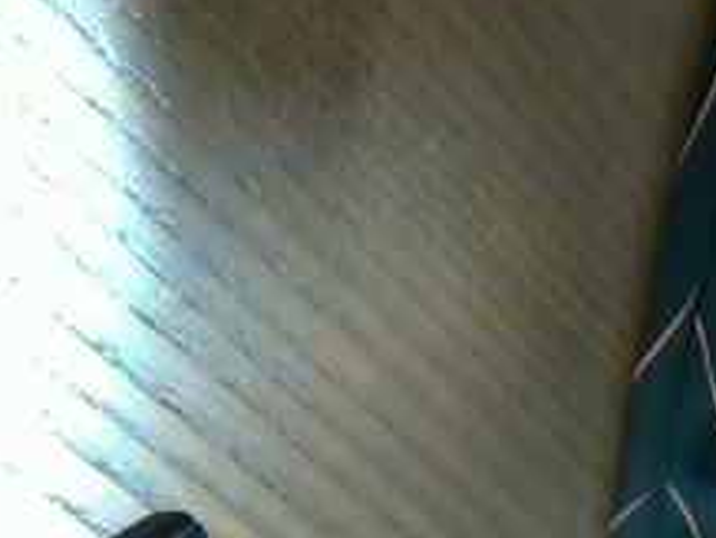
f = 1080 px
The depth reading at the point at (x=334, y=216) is 17 centimeters.
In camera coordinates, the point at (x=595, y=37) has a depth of 16 centimeters.
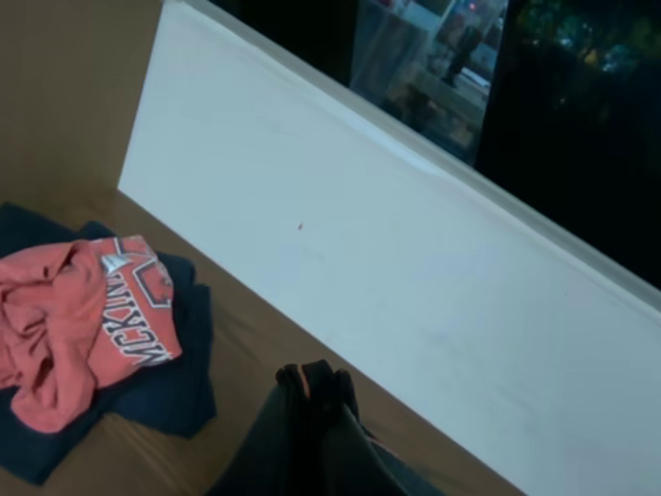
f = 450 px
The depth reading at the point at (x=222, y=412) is 60 centimeters.
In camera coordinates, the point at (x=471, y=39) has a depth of 58 centimeters.
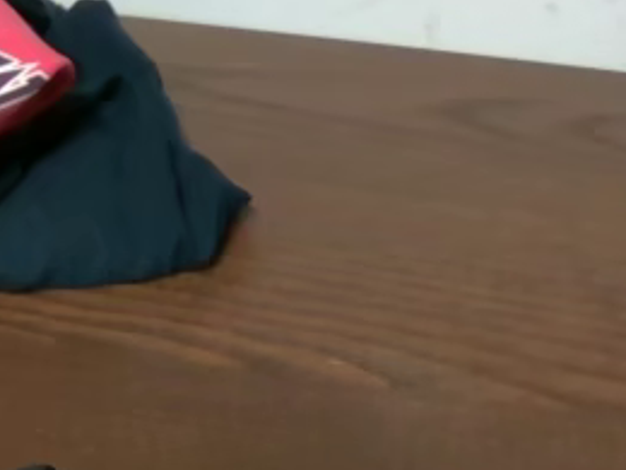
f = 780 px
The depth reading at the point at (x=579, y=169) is 46 centimeters.
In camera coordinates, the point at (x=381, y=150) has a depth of 48 centimeters.
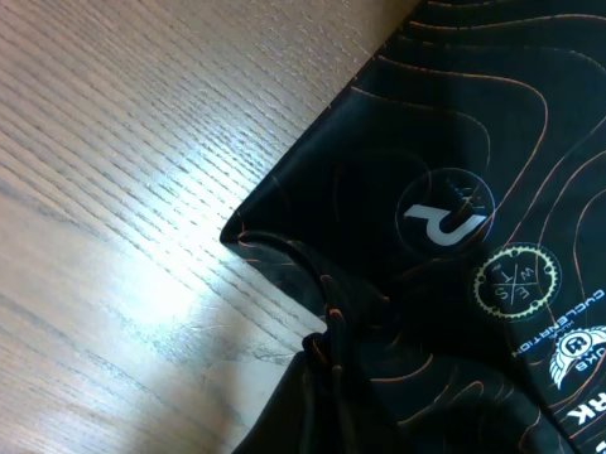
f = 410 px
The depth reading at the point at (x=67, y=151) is 19 centimeters.
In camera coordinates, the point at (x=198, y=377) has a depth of 23 centimeters.
